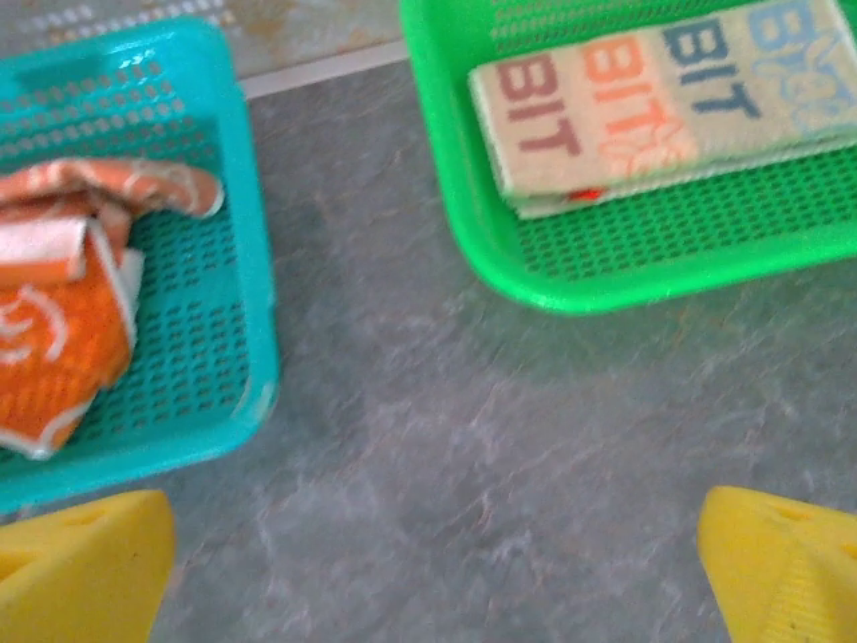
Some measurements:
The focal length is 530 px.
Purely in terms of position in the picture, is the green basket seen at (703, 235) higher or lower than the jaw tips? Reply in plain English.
In the picture, the green basket seen at (703, 235) appears higher than the jaw tips.
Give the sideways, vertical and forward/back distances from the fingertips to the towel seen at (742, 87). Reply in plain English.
Shift 213 mm right, 58 mm up and 323 mm forward.
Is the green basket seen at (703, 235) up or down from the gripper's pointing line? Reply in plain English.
For pointing at the green basket seen at (703, 235), the required vertical shift in the gripper's own frame is down.
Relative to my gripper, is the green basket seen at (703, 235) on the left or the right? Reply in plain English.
From what I can see, right.
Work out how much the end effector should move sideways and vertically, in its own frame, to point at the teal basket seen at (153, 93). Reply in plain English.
The alignment correction needed for the teal basket seen at (153, 93) in the end effector's frame is 184 mm left and 56 mm up.
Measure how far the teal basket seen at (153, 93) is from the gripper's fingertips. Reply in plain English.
The gap is 357 mm.
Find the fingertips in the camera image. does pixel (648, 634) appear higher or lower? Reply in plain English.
In the camera image, pixel (648, 634) appears lower than the fingertips.
